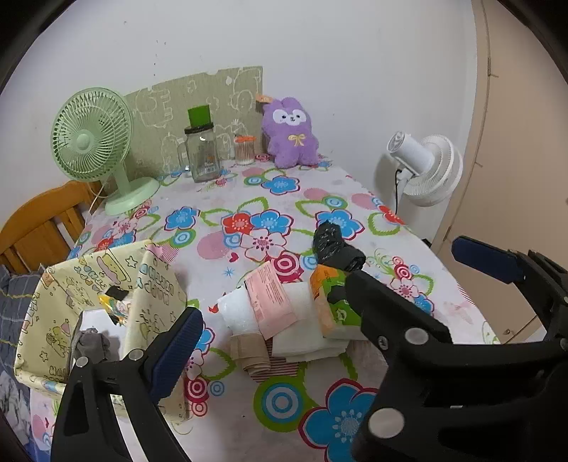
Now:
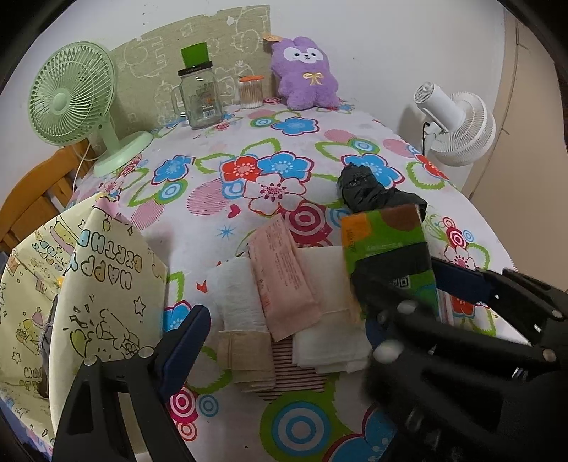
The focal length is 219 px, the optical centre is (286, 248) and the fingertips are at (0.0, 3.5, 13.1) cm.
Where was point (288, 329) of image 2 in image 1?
[274, 331]
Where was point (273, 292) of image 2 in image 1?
[264, 308]
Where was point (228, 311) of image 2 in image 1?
[233, 323]
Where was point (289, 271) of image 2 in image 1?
[275, 294]
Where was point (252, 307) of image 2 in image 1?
[249, 319]
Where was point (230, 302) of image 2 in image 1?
[234, 318]
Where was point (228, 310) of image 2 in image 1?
[233, 323]
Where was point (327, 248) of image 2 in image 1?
[299, 283]
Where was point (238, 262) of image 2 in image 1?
[238, 292]
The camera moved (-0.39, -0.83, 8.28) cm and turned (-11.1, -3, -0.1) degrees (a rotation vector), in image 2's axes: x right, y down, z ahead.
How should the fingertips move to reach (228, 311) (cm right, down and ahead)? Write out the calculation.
In image 1: (233, 323)
Lens distortion: too large to triangulate
Estimated depth ≈ 13.6 cm
Right of the camera ≈ -3.8 cm
Down from the camera ≈ 4.1 cm
Offset = (right, down, depth) − fingertips = (-3.8, 4.1, 13.6) − (0.0, 3.5, 13.1) = (-3.8, 0.6, 0.5) cm
Between the fingers? maybe
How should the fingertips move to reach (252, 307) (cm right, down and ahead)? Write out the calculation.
In image 1: (249, 319)
Lens distortion: too large to triangulate
Estimated depth ≈ 13.9 cm
Right of the camera ≈ -2.2 cm
Down from the camera ≈ 3.9 cm
Offset = (right, down, depth) − fingertips = (-2.2, 3.9, 13.9) − (0.0, 3.5, 13.1) = (-2.2, 0.4, 0.8) cm
Between the fingers? maybe
